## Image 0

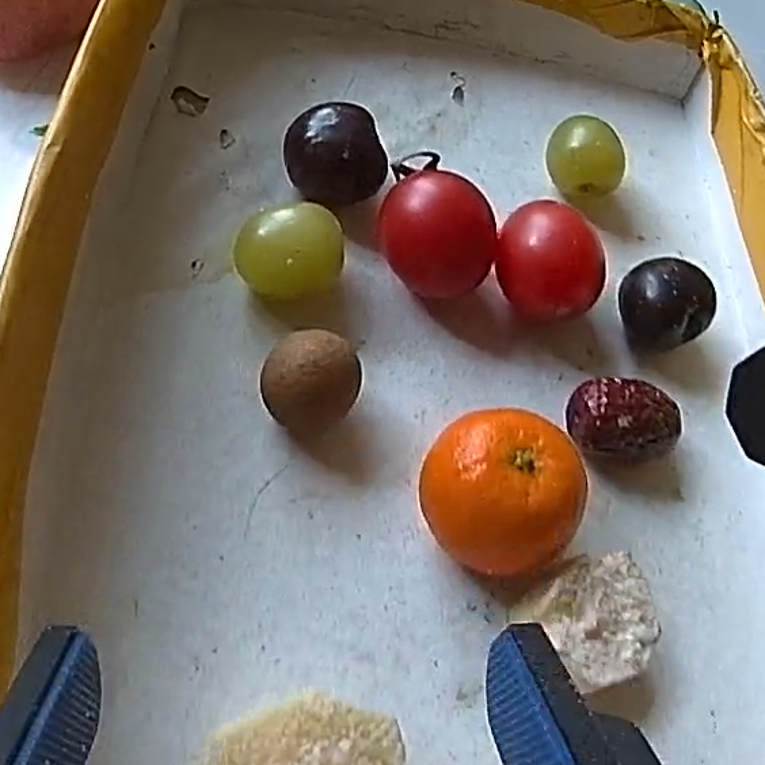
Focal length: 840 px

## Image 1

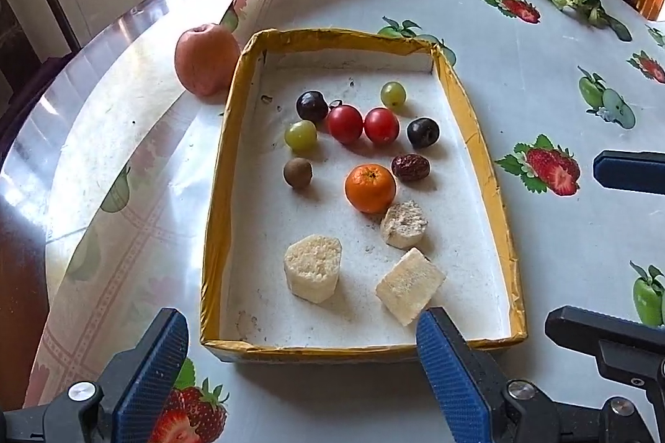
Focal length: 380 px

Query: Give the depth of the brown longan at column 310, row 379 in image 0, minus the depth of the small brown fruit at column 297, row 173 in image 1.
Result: -10 centimetres
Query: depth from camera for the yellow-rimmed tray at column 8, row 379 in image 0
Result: ~15 centimetres
